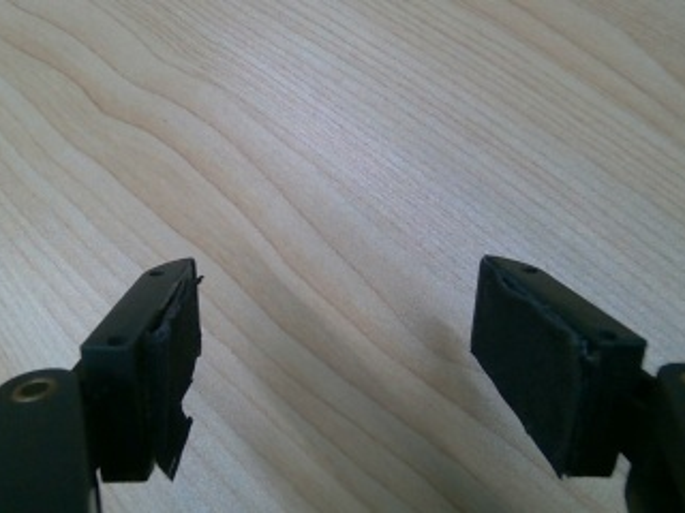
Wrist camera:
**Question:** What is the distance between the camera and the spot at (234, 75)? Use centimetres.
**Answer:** 15.5 cm

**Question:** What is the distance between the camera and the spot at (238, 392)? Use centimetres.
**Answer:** 12.1 cm

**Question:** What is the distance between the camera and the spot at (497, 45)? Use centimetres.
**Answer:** 15.4 cm

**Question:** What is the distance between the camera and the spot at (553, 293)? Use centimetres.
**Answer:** 7.9 cm

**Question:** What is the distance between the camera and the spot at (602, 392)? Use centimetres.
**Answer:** 6.7 cm

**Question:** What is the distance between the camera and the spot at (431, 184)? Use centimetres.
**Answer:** 13.9 cm

